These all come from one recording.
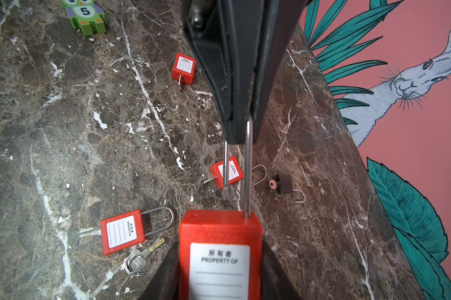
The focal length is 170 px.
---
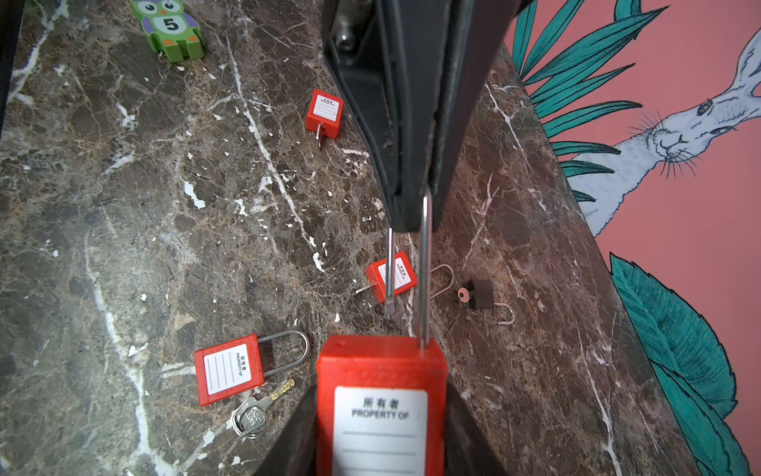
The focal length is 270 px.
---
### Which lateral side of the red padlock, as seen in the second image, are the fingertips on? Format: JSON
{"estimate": "right"}

